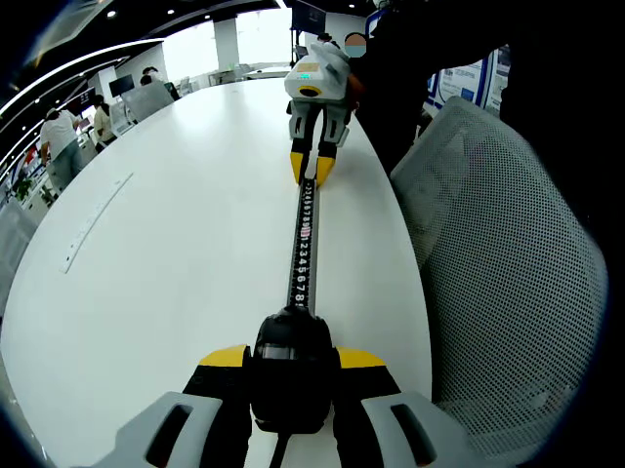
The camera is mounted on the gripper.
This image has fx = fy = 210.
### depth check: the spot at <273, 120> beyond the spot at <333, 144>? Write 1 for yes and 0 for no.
1

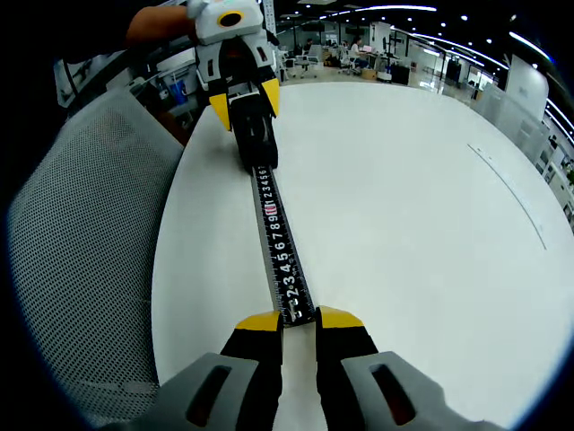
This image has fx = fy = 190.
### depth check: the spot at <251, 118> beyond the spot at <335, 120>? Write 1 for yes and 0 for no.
0

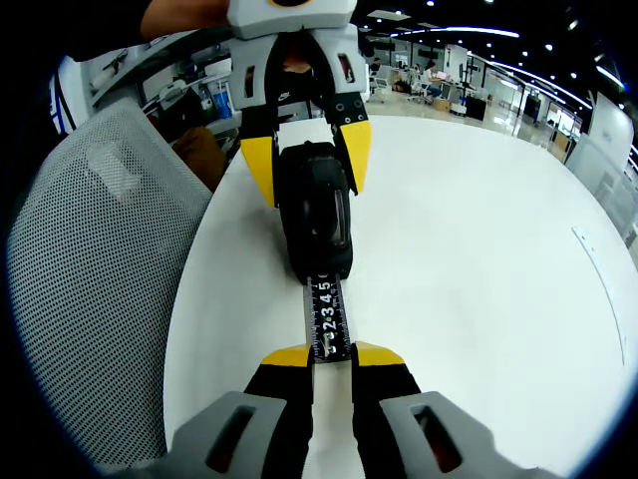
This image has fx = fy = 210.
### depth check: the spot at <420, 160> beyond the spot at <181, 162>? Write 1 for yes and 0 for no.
1

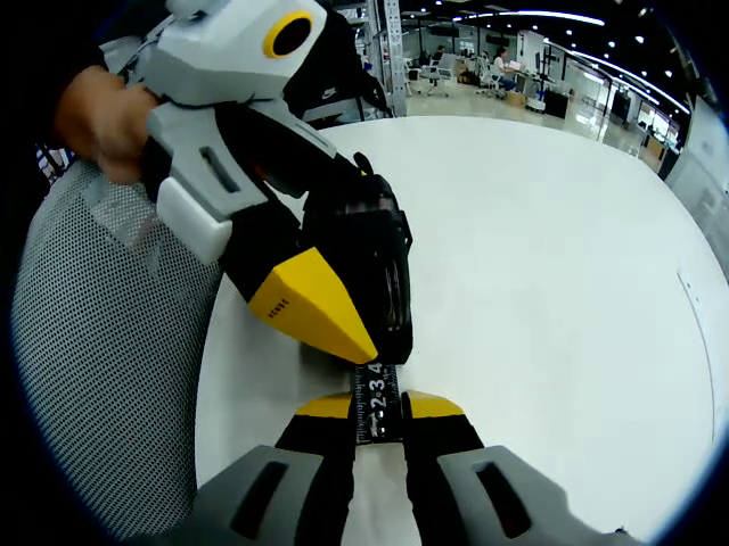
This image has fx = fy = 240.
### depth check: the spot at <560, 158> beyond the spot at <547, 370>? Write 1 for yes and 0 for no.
1

